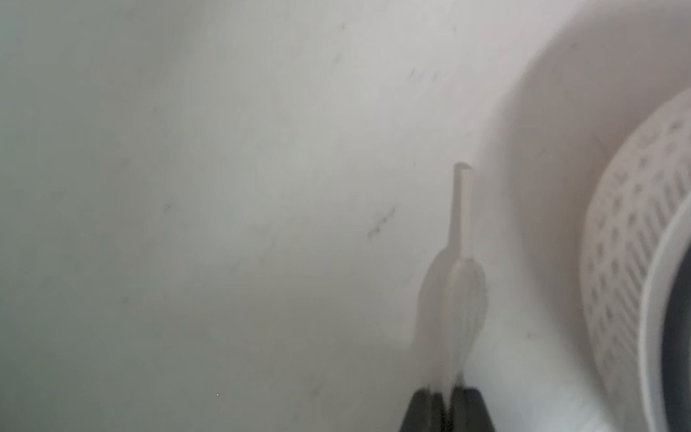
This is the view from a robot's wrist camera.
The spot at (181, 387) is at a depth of 112 mm.
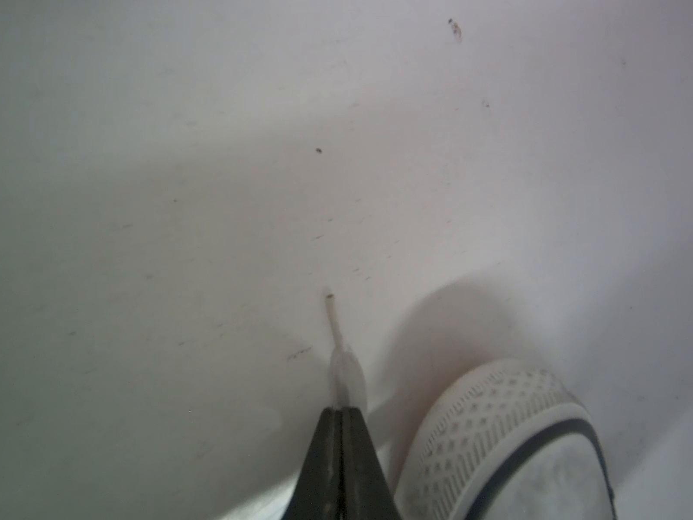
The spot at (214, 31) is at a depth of 77 mm.
